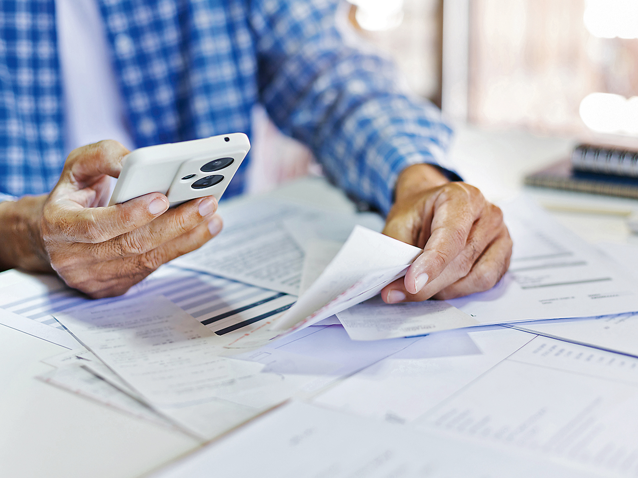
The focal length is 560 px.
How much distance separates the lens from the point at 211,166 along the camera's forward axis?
1.55 ft

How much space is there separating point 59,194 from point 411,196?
39cm

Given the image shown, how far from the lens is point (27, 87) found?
97 cm

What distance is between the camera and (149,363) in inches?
17.6

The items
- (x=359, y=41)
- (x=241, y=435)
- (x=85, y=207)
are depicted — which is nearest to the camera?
(x=241, y=435)

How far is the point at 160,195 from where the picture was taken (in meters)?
0.49

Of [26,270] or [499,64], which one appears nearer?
[26,270]

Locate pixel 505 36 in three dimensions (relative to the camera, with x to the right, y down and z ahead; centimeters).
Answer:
(119, -129, 351)

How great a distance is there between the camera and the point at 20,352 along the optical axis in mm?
488

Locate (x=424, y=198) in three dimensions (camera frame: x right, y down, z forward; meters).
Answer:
(0.12, -0.05, 0.62)

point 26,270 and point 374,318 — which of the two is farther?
point 26,270

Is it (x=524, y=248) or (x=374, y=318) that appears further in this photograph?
(x=524, y=248)

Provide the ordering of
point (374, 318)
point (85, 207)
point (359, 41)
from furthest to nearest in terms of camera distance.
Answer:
point (359, 41) > point (85, 207) > point (374, 318)

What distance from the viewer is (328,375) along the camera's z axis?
42 centimetres

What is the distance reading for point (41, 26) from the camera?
0.94 metres

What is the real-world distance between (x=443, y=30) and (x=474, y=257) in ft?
10.6

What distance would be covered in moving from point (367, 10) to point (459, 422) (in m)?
3.47

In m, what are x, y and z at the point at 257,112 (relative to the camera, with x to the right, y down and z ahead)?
(-0.17, -0.36, 1.59)

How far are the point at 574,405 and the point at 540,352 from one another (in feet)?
0.25

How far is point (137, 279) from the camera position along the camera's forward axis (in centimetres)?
59

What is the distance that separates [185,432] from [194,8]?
0.84 m

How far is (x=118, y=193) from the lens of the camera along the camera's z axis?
0.47 metres
